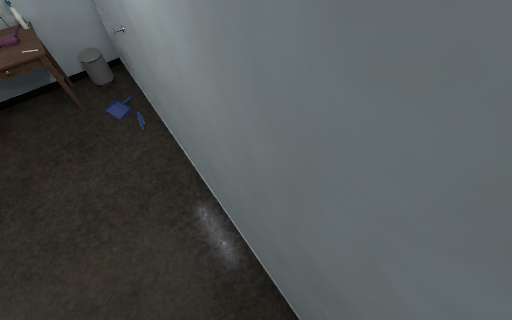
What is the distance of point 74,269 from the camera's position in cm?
204.7

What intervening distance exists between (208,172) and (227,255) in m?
0.728

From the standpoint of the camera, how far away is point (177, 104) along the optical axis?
157.8cm

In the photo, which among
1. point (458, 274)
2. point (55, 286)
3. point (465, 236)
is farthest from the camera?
point (55, 286)

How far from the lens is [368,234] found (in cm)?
52.3

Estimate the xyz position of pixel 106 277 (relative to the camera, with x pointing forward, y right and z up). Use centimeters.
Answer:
(202.2, -117.7, -92.5)

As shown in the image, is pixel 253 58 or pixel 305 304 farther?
pixel 305 304

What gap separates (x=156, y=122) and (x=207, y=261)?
1606 millimetres

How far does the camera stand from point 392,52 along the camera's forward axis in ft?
0.949

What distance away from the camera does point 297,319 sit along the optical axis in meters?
1.895

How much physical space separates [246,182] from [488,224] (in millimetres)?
896

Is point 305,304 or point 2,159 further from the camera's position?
point 2,159

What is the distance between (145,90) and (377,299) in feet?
9.157

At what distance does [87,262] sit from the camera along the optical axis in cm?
207.6

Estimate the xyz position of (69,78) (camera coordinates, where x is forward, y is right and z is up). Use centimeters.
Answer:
(306.9, -222.9, 97.4)

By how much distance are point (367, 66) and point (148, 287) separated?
7.298ft

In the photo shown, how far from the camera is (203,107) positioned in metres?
1.098

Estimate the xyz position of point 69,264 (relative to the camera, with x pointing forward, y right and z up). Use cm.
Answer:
(206.6, -150.1, -84.1)

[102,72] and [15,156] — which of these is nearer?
[15,156]

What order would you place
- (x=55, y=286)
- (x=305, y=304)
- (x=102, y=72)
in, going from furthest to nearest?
(x=102, y=72) → (x=55, y=286) → (x=305, y=304)

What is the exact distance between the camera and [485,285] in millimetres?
345

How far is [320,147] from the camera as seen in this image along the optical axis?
0.507 m

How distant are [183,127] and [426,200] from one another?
1.697 meters
